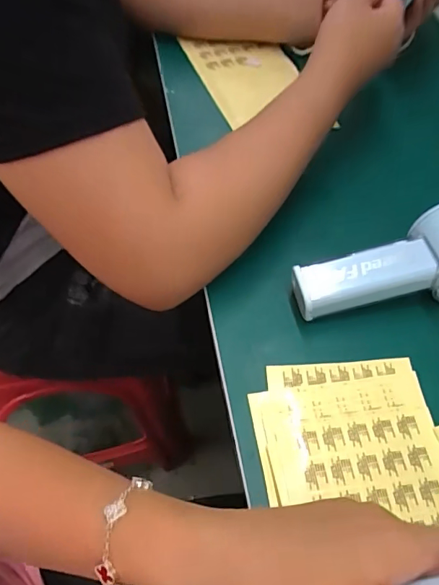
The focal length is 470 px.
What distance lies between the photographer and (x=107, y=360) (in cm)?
58.1

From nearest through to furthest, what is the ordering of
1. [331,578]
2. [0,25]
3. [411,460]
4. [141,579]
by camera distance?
1. [331,578]
2. [141,579]
3. [411,460]
4. [0,25]

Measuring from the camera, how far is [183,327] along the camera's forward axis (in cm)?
55.6

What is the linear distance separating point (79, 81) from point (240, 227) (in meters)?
0.155

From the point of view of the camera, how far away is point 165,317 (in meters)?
0.552

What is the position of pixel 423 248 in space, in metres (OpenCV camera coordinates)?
(0.149, -0.031, 0.336)

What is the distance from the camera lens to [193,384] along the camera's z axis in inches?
40.86

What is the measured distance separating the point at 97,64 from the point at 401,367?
0.963 feet

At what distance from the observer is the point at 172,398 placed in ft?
3.425

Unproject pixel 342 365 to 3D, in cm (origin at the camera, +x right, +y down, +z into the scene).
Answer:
(8.9, 5.4, 32.6)

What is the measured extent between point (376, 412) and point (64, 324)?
1.232 feet

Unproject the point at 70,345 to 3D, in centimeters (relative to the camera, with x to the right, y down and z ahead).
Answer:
(-17.3, 6.7, 56.1)

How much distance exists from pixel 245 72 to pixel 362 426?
1.426ft

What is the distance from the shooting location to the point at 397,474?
0.882ft

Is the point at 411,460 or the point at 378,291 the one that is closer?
the point at 411,460

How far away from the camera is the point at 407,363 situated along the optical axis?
1.058ft

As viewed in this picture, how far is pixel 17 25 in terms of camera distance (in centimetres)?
34.6

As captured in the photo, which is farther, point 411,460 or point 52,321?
point 52,321

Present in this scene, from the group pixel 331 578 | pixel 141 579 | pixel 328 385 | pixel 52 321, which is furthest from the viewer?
pixel 52 321

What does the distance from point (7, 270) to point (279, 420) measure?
32.8 cm

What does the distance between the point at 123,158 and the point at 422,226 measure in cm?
21.5

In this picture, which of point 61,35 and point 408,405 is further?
point 61,35

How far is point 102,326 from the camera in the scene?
55.1 centimetres
